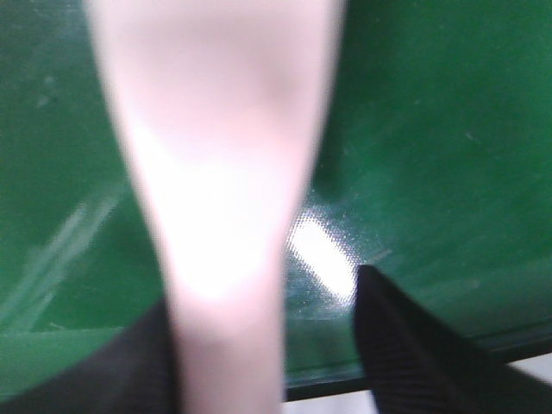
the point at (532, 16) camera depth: 12.8 centimeters.
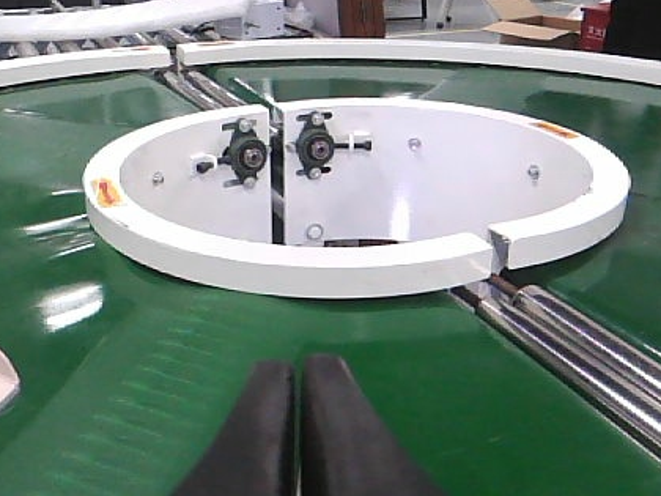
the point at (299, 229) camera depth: 122.4 centimeters.
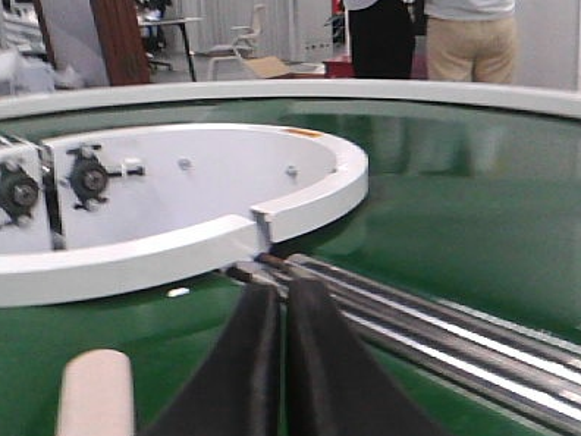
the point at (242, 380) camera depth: 10.3 centimeters.
